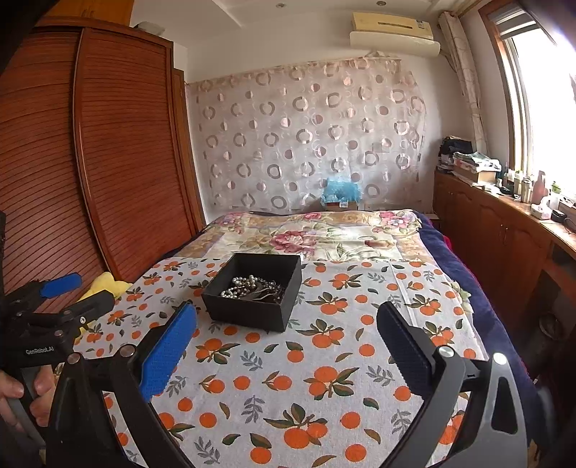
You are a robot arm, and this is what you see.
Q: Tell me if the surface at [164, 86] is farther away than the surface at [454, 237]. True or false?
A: False.
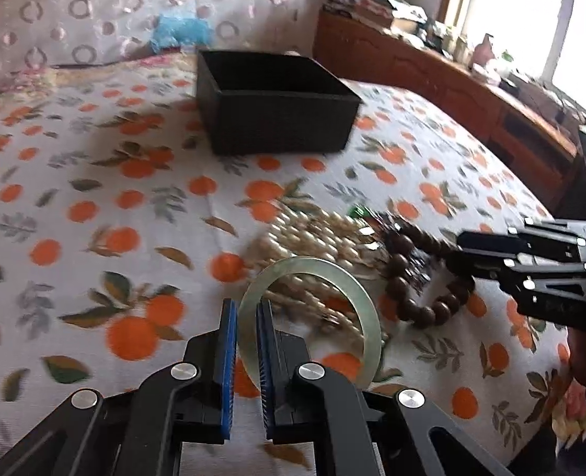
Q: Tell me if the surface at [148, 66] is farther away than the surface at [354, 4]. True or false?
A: False.
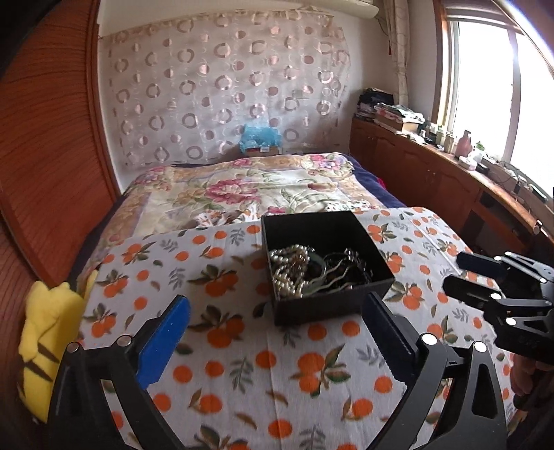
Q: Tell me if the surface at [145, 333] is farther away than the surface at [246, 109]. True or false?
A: False.
